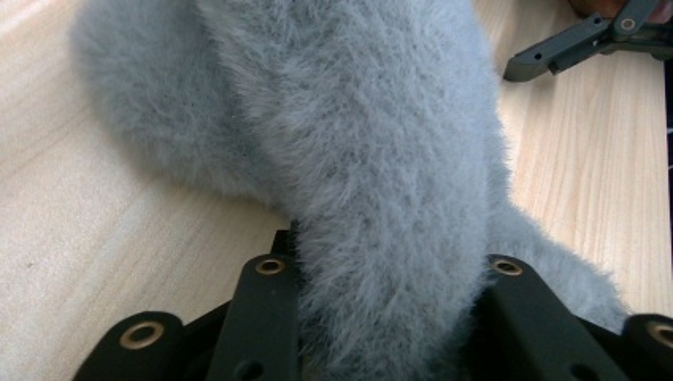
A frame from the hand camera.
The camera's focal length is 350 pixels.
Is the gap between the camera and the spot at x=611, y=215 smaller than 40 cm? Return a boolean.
True
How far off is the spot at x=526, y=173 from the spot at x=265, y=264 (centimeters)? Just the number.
14.1
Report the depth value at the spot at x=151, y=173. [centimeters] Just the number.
9.6
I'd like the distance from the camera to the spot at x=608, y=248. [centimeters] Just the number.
17.0
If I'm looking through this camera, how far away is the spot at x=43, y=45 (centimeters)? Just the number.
10.7
